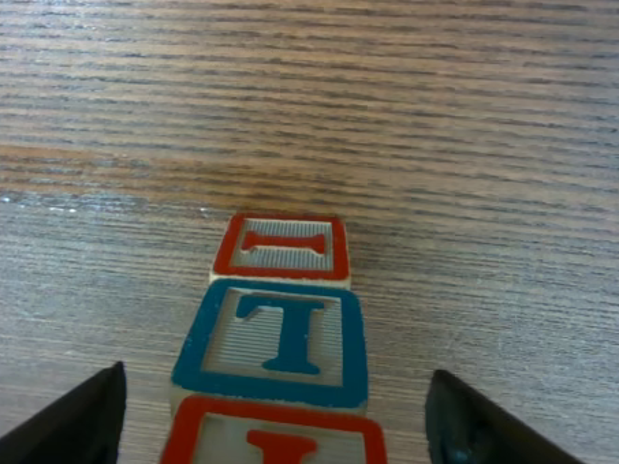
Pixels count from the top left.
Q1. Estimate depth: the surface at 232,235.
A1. 10.7 cm

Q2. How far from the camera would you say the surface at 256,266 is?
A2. 9.5 cm

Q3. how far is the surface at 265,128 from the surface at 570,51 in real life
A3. 6.8 cm

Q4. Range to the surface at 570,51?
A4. 9.8 cm

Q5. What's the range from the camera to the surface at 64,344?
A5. 14.4 cm

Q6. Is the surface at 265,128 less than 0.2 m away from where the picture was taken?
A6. Yes

